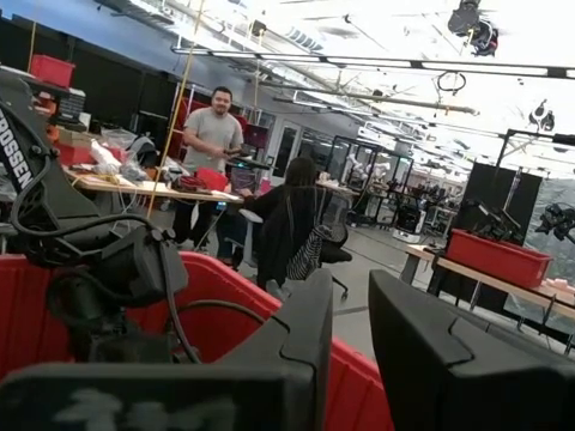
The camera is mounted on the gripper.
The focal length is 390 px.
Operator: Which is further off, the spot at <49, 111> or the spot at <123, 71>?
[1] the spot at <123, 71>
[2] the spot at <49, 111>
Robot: [1] the spot at <123, 71>
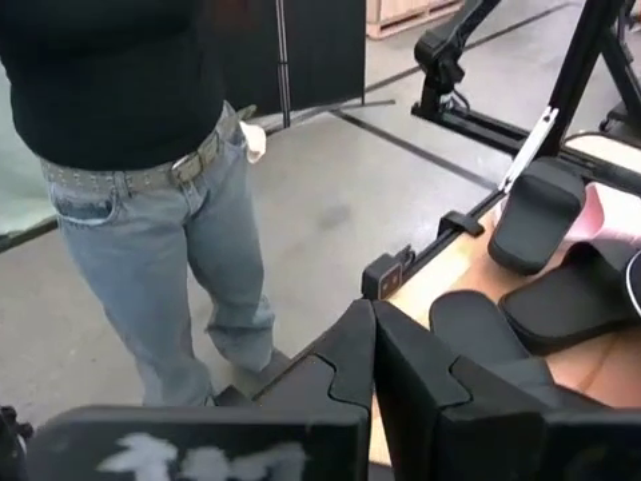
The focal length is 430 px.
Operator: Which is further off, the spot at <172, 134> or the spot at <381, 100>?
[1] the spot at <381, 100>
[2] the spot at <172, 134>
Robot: [1] the spot at <381, 100>
